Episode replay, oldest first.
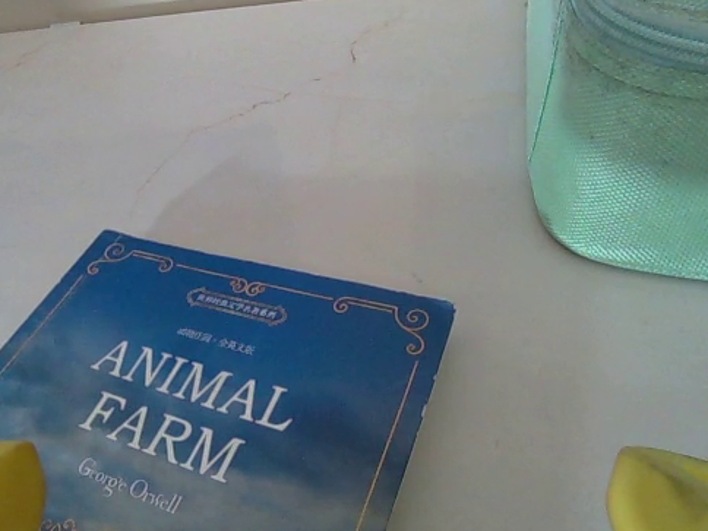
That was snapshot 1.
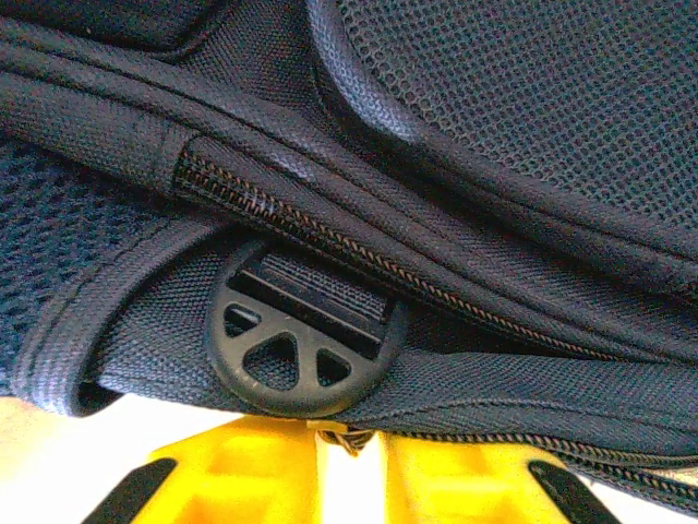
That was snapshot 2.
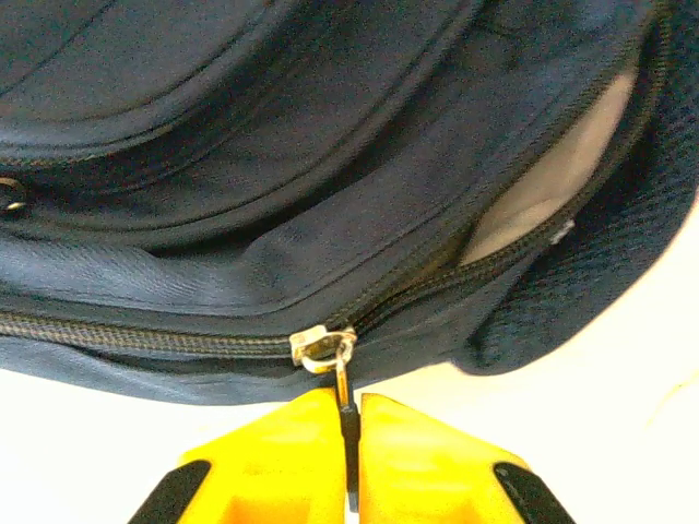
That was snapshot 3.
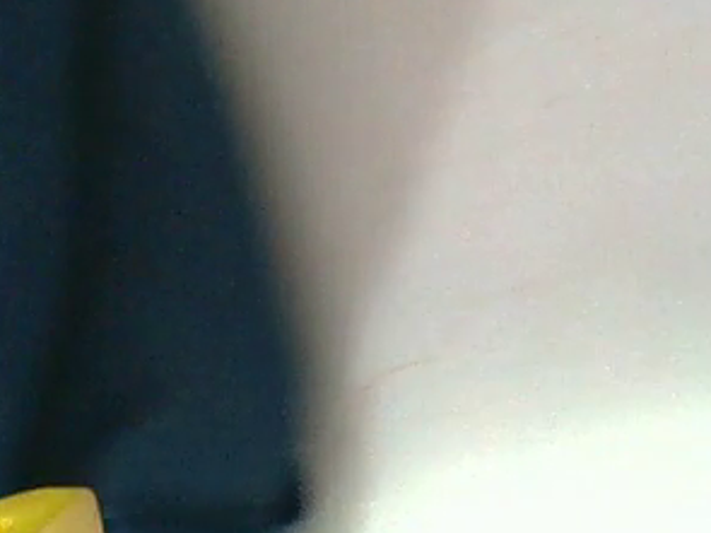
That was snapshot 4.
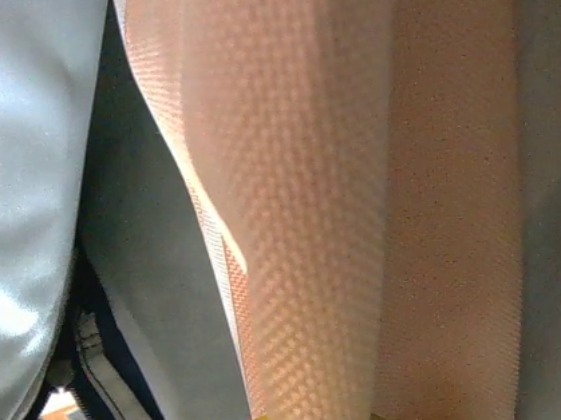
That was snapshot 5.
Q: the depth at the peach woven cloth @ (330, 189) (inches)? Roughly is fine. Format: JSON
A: {"answer_in": 2}
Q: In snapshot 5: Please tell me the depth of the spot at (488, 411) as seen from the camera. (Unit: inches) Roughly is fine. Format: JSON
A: {"answer_in": 4}
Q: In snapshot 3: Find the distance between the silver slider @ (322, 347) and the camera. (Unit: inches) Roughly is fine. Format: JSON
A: {"answer_in": 4}
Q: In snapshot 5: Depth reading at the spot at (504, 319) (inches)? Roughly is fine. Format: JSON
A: {"answer_in": 4}
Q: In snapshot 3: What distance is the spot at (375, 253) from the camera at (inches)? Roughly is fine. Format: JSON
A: {"answer_in": 4}
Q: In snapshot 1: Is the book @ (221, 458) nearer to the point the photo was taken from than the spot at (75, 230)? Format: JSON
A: {"answer": true}
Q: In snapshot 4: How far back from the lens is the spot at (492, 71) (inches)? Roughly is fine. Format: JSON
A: {"answer_in": 8}
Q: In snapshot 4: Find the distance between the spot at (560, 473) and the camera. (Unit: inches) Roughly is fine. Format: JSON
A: {"answer_in": 9}
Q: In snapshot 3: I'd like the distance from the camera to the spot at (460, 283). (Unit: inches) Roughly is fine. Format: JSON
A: {"answer_in": 5}
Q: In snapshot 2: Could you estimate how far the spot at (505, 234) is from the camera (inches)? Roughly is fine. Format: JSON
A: {"answer_in": 3}
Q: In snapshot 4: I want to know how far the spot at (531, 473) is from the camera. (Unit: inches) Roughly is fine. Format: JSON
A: {"answer_in": 9}
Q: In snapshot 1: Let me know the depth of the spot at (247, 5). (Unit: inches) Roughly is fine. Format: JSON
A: {"answer_in": 16}
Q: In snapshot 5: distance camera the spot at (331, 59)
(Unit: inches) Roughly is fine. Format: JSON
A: {"answer_in": 2}
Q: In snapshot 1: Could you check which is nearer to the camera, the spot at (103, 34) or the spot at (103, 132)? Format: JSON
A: {"answer": "spot at (103, 132)"}
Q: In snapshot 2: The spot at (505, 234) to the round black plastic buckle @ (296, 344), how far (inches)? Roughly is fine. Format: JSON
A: {"answer_in": 2}
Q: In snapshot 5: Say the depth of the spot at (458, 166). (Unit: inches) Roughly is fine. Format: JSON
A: {"answer_in": 4}
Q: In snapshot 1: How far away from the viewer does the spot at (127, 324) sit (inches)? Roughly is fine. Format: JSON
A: {"answer_in": 8}
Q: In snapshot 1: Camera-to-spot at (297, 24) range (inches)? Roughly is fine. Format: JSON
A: {"answer_in": 14}
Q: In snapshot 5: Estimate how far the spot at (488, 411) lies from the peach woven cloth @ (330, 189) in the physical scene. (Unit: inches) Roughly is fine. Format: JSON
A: {"answer_in": 3}
